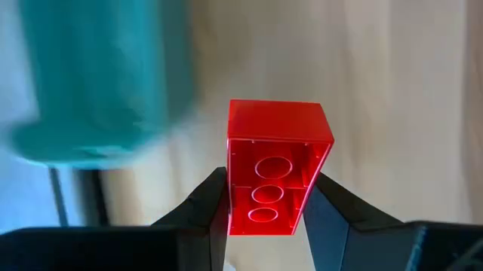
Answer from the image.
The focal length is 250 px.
- the red block width across: 1 inch
- farther from camera (the red block vs the teal bin): The teal bin
